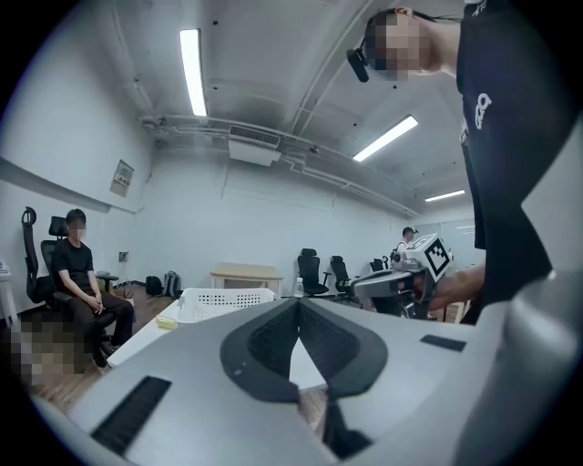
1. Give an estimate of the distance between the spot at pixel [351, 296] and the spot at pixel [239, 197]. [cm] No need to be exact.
328 centimetres
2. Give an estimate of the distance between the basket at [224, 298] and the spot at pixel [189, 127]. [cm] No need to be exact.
304 centimetres
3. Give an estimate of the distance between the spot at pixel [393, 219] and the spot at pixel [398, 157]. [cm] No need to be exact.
227 centimetres
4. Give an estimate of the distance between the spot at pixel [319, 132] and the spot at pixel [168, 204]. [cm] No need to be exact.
352 centimetres
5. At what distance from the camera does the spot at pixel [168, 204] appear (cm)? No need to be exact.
216 centimetres
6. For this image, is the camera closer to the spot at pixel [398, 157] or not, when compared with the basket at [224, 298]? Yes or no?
No
